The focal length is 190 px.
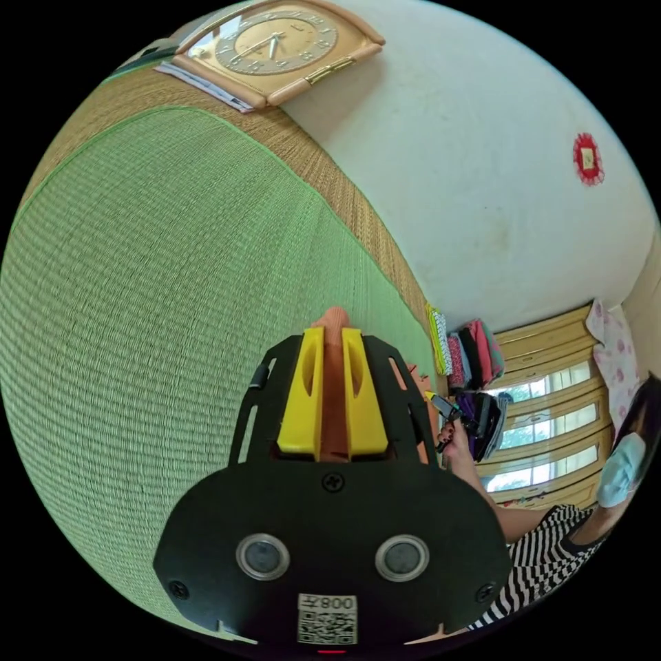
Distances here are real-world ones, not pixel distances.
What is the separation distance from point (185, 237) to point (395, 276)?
2.073ft

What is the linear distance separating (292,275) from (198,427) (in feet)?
0.670

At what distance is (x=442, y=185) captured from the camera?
0.500 m

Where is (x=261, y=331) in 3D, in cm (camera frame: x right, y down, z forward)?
(-7.7, -0.6, 19.4)

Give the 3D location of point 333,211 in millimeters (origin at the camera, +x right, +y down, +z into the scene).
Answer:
(-3, -289, 387)

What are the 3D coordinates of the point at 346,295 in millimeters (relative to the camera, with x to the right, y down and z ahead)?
(22, -76, 346)

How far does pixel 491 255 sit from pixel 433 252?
34.6 centimetres

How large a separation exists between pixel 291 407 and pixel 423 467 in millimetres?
54

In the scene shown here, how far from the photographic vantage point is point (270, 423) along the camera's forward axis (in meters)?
0.069

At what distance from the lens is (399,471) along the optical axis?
48mm

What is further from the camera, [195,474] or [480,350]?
[480,350]

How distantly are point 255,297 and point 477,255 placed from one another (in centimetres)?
106.7

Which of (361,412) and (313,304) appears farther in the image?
(313,304)

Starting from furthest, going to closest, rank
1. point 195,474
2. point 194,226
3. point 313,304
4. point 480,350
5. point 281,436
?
point 480,350
point 313,304
point 194,226
point 195,474
point 281,436

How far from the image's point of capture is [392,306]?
0.543 m

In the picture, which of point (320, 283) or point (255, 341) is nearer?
point (255, 341)

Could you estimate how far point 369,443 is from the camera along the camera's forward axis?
0.063 m

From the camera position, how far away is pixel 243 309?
0.593 ft

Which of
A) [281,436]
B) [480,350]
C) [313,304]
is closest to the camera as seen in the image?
[281,436]

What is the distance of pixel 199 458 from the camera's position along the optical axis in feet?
0.372

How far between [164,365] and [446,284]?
1231mm

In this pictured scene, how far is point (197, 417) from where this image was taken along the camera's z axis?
124 mm

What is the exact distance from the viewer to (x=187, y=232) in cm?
13.9
